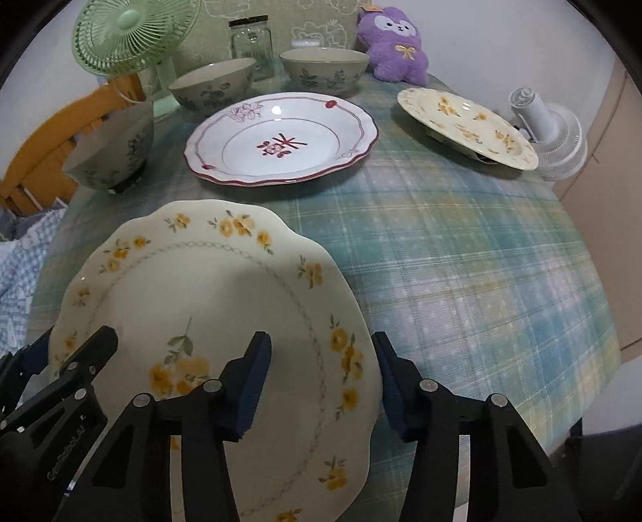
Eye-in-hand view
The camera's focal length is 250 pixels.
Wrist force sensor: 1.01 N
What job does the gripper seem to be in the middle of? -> It seems to be picking up or placing dishes on the table.
Which is closer to where the photo was taken from, point (289, 478) or point (403, 79)? -> Point (289, 478)
Need depth of the smaller yellow-flowered plate at (465, 124) from the camera. Round it. -> 0.26 m
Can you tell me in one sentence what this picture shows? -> Black gripper jaws reach over a table with a checkered cloth that holds floral plates, bowls, a glass jar, small fans and a purple plush toy.
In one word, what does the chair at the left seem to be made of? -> Wood
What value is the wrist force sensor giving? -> The wrist force sensor reads 1.01 N.
